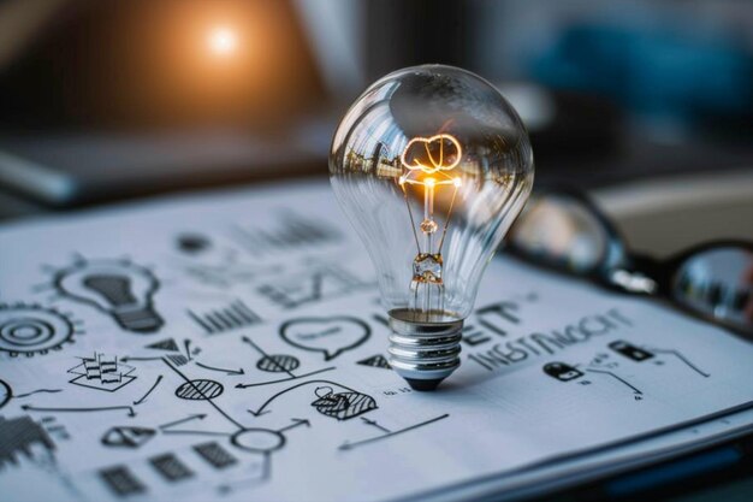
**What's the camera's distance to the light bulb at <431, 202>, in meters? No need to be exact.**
Maybe 0.50 m.

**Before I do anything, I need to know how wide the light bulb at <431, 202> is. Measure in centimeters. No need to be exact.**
That'd be about 6 cm.

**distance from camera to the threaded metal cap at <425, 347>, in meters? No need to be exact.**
The camera is 0.47 m from the threaded metal cap at <425, 347>.

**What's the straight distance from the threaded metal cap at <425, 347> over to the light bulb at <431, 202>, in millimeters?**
Somewhere around 58 mm.

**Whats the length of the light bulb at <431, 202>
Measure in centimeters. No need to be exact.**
My estimate is 11 cm.

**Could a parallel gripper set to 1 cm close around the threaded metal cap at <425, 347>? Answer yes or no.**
no

